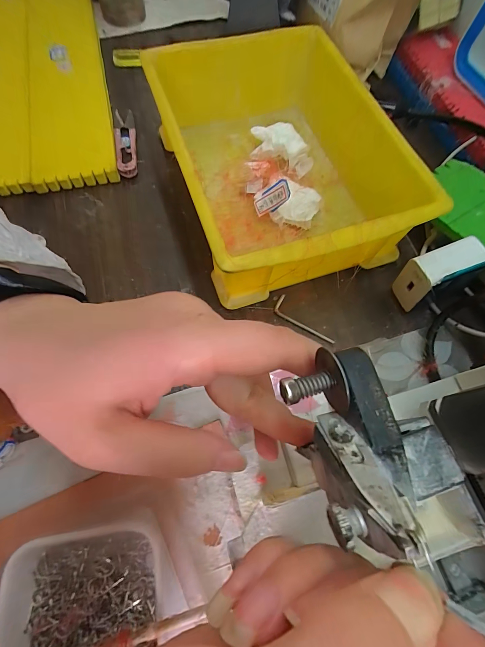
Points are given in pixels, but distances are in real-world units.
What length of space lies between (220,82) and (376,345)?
11.22 inches

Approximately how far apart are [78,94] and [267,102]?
210 millimetres

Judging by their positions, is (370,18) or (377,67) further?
(377,67)

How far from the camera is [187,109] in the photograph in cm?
32.5

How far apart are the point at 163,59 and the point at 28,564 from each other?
0.386m

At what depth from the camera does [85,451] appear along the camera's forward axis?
0.114m

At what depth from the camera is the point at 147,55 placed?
10.75 inches

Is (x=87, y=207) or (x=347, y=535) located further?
(x=87, y=207)

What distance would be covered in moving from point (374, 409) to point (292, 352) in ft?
0.115

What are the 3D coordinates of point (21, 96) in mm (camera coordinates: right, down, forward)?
(-305, -313, 421)

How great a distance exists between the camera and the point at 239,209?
0.297 m

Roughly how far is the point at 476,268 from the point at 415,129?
23.1cm

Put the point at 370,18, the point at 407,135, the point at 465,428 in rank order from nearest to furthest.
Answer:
the point at 465,428 → the point at 370,18 → the point at 407,135

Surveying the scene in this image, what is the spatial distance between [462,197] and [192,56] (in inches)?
10.42

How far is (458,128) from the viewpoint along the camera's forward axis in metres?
0.332

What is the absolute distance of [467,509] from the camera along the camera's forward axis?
0.553 ft

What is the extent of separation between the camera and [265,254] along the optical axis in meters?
0.198

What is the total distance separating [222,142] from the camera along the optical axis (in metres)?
0.335

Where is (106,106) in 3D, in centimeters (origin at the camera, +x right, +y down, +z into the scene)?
(-14.4, -22.9, 32.3)

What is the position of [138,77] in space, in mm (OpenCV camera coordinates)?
(-119, -284, 352)

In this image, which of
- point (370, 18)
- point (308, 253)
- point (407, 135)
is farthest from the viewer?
point (407, 135)

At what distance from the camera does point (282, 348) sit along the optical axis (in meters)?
0.119

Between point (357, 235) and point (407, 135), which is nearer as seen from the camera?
point (357, 235)
